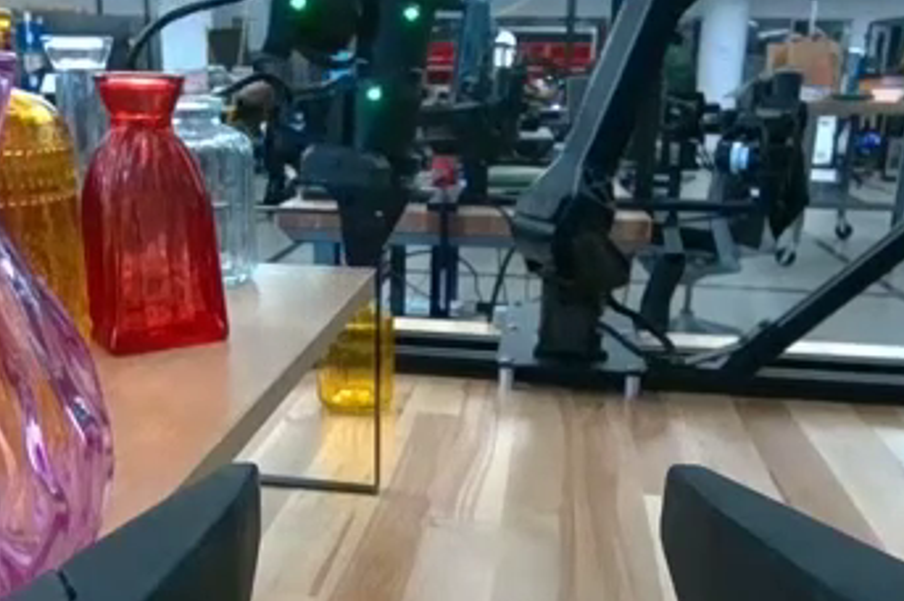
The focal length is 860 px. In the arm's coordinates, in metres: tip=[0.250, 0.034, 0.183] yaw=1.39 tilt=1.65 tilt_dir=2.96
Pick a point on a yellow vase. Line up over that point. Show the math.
Yellow vase: at (35, 180)
Going straight down, the gripper lands: below the image
Offset right in the image ≈ -0.124 m
Offset up in the image ≈ 0.172 m
Image right, in the arm's axes = (cos(yaw), sin(yaw)) = (cos(1.39), sin(1.39)) = (0.180, 0.984)
Image up, in the arm's axes = (-sin(yaw), cos(yaw)) = (-0.984, 0.180)
Move = offset right * image right + offset up * image up = -0.124 * (0.180, 0.984) + 0.172 * (-0.984, 0.180) = (-0.192, -0.091) m
New position = tip + move = (0.250, 0.034) + (-0.192, -0.091) = (0.058, -0.057) m
Distance to move = sqrt((-0.192)^2 + (-0.091)^2) = 0.212 m
Lined up to begin with (within 0.02 m)? 0.212 >= 0.02, so no
